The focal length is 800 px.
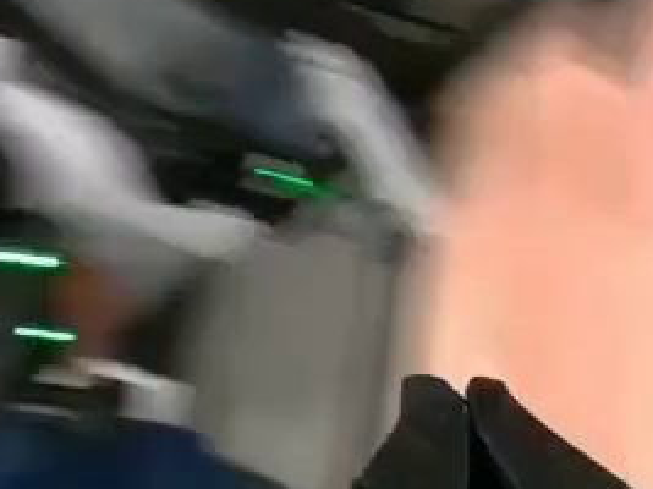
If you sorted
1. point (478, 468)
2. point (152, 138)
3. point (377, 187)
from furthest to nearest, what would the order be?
point (152, 138), point (377, 187), point (478, 468)

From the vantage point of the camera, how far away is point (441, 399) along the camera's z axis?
0.307 feet

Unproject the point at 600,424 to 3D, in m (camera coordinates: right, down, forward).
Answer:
(0.118, 0.077, 0.329)

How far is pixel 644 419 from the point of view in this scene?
0.307 m

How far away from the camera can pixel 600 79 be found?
0.433 meters

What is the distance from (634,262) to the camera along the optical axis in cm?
35.0

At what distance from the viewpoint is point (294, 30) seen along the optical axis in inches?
21.72

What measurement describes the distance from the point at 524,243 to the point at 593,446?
0.139 metres

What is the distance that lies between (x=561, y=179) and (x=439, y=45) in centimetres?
18.5

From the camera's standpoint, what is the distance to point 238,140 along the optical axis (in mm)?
753

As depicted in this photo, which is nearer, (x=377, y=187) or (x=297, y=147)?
(x=377, y=187)

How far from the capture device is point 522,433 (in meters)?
0.083

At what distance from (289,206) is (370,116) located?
8.88 inches

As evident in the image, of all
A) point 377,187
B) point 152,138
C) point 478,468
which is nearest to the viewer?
point 478,468

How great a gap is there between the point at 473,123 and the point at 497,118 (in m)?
0.029

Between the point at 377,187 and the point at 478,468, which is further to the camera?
the point at 377,187

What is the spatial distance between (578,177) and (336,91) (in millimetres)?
201

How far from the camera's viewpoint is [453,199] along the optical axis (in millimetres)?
532

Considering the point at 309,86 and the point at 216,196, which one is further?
the point at 216,196

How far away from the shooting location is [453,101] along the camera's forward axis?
58.7 centimetres

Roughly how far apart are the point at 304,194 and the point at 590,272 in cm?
41.4

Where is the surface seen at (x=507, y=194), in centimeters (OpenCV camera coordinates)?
(11.0, -3.0, 47.3)

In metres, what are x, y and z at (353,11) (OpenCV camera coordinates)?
(0.020, -0.159, 0.553)
